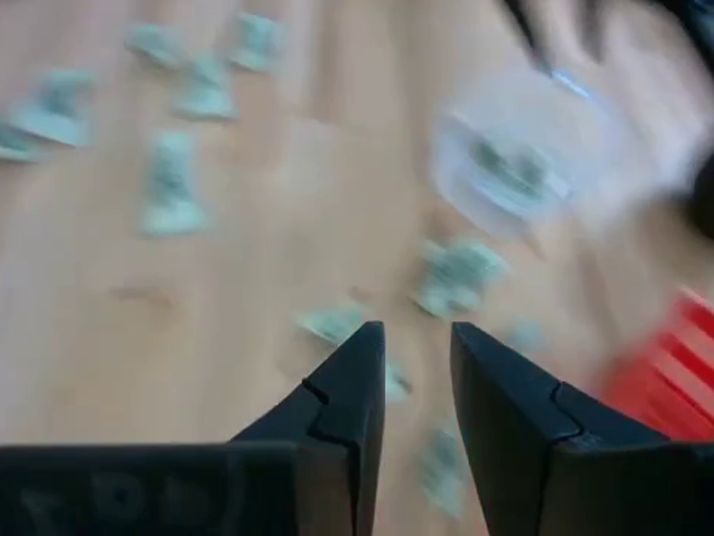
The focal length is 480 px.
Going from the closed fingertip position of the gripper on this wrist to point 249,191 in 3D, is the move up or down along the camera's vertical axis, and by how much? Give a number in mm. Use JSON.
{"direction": "up", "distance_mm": 64}

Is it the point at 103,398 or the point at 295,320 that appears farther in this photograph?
the point at 295,320

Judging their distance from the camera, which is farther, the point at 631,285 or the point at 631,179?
the point at 631,179

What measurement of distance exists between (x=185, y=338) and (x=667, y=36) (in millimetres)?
594

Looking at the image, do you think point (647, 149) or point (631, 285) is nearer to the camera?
point (631, 285)

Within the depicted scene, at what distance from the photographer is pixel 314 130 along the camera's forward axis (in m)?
0.331

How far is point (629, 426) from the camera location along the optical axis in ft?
0.206

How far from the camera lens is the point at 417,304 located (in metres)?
0.279

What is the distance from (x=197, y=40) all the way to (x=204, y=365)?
9.45 inches

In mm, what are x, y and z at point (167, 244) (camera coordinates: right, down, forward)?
(-101, -12, 266)

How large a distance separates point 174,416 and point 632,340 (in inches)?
10.67

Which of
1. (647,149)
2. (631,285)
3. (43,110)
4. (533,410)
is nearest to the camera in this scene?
(533,410)

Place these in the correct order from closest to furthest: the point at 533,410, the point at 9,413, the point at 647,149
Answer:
the point at 533,410 → the point at 9,413 → the point at 647,149

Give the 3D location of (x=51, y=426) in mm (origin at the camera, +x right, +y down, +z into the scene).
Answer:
(-130, 68, 213)

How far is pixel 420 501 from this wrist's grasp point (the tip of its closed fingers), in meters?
0.151

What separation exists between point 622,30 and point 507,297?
0.395 metres

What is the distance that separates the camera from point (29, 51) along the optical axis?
311mm

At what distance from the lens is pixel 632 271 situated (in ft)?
1.083

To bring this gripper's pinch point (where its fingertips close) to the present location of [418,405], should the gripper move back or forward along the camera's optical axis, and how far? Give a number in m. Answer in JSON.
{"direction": "forward", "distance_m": 0.142}

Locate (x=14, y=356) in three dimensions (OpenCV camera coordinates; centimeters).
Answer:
(-15.2, 3.9, 22.3)

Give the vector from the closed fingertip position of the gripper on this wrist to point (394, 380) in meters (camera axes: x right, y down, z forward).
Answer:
(0.004, 0.041, 0.146)

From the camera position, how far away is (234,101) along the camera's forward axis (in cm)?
32.8

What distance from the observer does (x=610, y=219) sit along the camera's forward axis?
0.352 metres

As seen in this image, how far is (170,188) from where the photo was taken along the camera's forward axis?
0.276 meters

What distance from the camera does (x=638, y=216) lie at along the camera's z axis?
0.360 m

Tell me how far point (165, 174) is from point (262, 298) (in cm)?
9.1

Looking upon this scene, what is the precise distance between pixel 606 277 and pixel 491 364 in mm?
278
